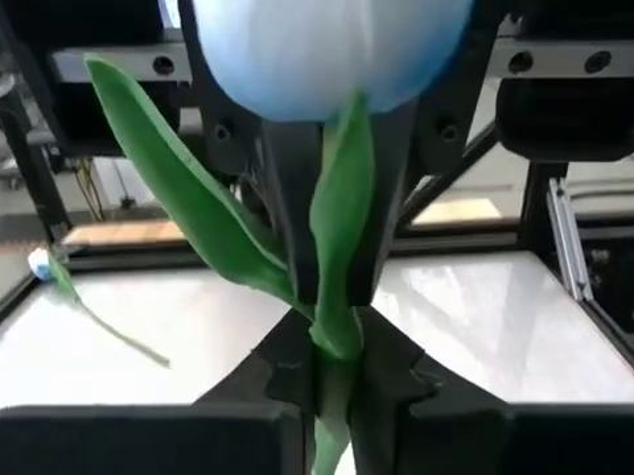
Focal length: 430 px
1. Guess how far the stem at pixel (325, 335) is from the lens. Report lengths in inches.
Maybe 3.1 inches.
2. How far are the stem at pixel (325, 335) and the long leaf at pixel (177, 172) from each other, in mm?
Roughly 40 millimeters.
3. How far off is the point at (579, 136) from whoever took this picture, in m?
Depth: 0.133 meters.
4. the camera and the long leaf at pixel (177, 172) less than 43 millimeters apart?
no
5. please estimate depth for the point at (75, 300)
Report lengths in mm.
Depth: 570 millimeters.
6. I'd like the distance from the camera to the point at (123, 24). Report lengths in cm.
11.6 centimeters, roughly.
